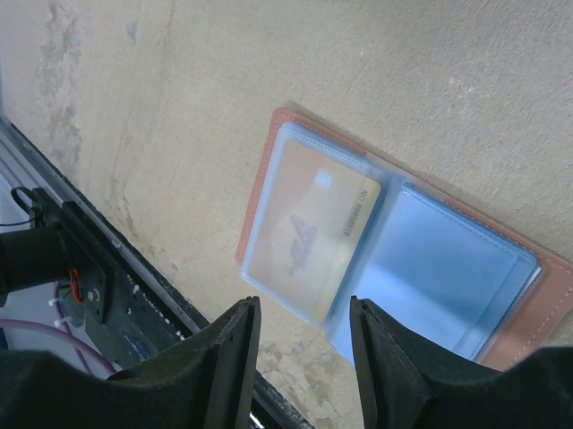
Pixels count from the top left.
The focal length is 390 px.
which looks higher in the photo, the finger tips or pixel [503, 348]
the finger tips
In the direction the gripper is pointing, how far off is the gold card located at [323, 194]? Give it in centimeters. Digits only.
5.6
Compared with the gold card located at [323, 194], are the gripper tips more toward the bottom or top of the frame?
bottom
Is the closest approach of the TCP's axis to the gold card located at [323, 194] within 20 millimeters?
yes
